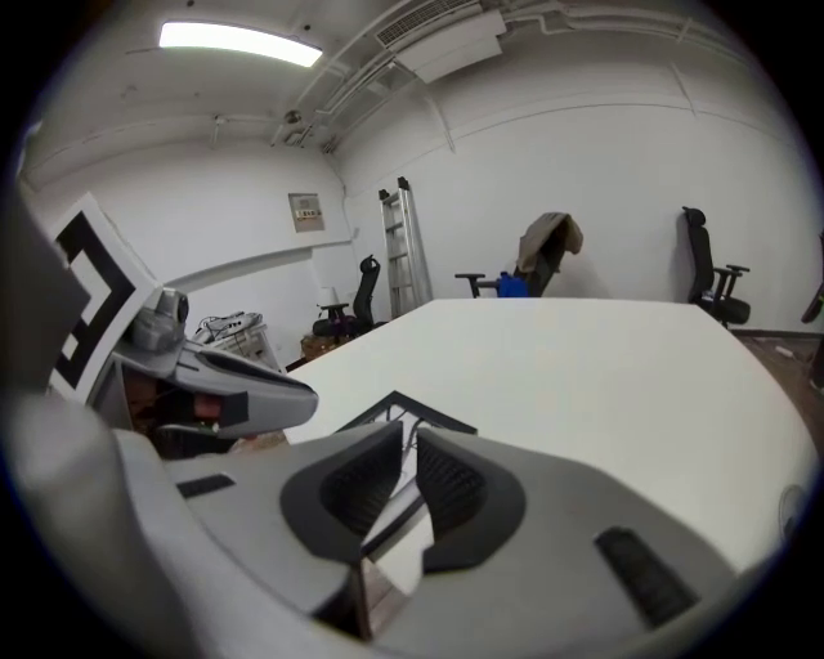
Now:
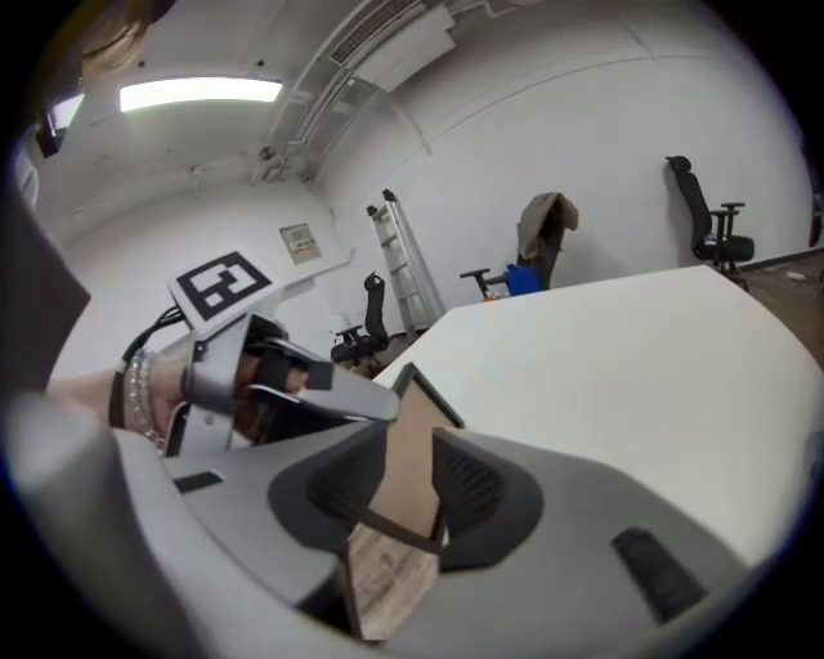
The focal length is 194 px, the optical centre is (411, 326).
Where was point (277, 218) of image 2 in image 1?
[288, 182]
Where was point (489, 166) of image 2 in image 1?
[507, 176]
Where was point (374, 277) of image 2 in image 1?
[371, 260]
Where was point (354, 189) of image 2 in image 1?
[371, 170]
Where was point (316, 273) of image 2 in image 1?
[315, 245]
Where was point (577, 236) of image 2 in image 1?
[577, 261]
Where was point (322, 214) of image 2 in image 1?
[334, 188]
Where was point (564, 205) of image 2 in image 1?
[570, 227]
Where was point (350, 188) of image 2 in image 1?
[368, 168]
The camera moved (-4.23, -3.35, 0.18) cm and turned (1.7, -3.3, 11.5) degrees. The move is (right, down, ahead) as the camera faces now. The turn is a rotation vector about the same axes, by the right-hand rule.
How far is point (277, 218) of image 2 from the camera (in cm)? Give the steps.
In image 1: (288, 182)
Lens distortion: too large to triangulate
Depth: about 206.5 cm
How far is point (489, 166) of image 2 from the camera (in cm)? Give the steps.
In image 1: (507, 176)
Lens distortion: too large to triangulate
Depth: about 145.2 cm
